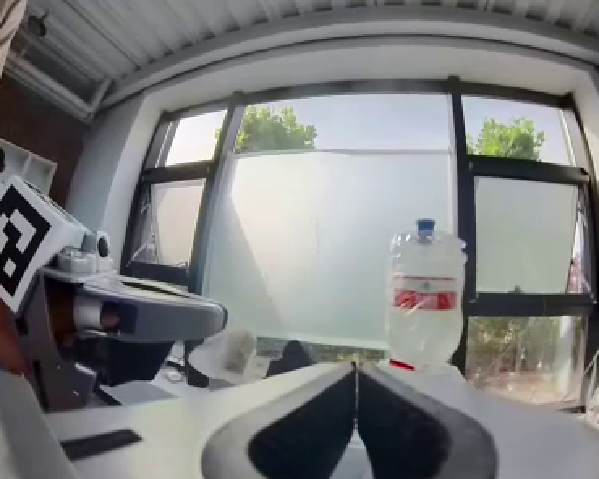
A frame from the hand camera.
measured depth of pixel [185, 55] (feet):
5.6
measured depth of pixel [376, 251] (feet):
4.4
measured depth of pixel [371, 235] (feet):
4.5
measured depth of pixel [214, 293] (feet):
5.6
measured depth of pixel [206, 173] (feet):
6.1
